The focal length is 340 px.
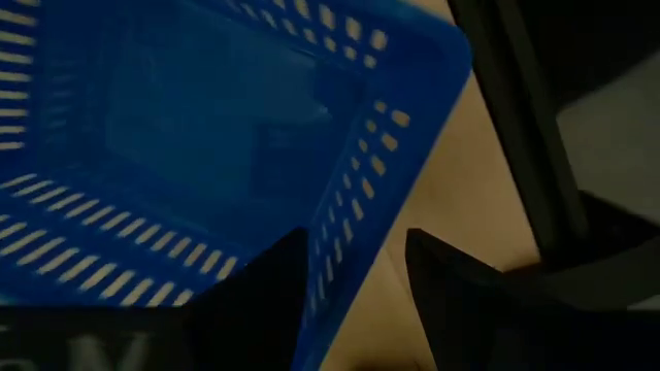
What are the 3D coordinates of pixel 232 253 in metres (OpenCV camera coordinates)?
(-0.043, 0.028, 0.145)

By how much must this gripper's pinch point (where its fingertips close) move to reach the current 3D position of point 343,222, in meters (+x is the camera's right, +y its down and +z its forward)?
(-0.006, -0.008, 0.008)

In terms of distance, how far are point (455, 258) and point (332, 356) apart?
110 millimetres

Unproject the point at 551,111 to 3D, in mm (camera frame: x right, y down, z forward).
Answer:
(83, -29, 125)

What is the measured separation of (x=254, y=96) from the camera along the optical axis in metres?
0.130

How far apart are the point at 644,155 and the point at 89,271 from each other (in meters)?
0.207

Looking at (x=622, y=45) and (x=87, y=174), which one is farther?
(x=87, y=174)

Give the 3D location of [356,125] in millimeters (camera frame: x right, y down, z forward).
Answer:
(9, -25, 129)

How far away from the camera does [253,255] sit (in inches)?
5.86

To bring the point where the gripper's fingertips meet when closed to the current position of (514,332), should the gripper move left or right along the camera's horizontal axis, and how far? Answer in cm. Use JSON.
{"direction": "right", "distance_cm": 2.0}

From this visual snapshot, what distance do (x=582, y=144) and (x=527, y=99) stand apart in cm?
2.9

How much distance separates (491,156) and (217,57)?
11.3 centimetres

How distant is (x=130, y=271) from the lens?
0.117 meters

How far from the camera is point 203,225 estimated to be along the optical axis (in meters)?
0.147

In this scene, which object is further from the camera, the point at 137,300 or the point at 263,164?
the point at 263,164

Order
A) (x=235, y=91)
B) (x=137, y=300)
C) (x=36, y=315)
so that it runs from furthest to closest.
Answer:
(x=235, y=91) → (x=137, y=300) → (x=36, y=315)

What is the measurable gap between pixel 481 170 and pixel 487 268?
2.63 inches

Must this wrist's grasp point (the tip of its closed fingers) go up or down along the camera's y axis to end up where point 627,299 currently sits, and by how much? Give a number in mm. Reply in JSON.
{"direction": "down", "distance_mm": 27}

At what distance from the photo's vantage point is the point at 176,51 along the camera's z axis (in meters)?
0.127

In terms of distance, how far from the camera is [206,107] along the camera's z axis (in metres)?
0.133

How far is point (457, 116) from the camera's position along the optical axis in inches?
5.05

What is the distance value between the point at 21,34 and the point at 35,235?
72 mm

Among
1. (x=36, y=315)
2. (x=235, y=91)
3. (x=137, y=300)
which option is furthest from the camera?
(x=235, y=91)

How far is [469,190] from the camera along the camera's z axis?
0.447ft

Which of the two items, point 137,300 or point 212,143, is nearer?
point 137,300

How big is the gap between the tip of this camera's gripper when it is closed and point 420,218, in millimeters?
42

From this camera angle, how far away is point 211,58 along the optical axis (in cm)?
12.7
